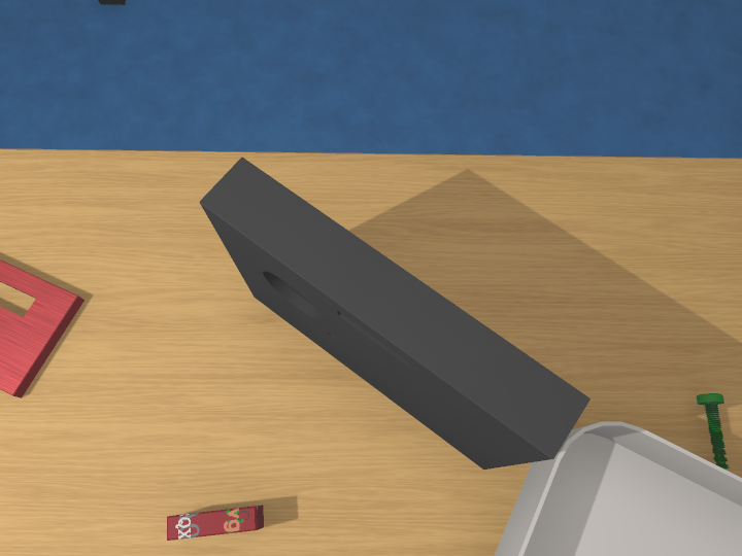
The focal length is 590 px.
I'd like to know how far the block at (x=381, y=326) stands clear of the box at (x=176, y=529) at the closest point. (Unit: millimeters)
99 millimetres
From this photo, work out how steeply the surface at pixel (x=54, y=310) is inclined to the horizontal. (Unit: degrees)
0°
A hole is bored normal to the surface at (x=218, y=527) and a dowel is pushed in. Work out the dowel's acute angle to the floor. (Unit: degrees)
89°
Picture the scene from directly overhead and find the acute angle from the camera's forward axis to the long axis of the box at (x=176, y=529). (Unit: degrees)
82°
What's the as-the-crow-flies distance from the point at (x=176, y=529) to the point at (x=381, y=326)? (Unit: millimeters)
184 millimetres
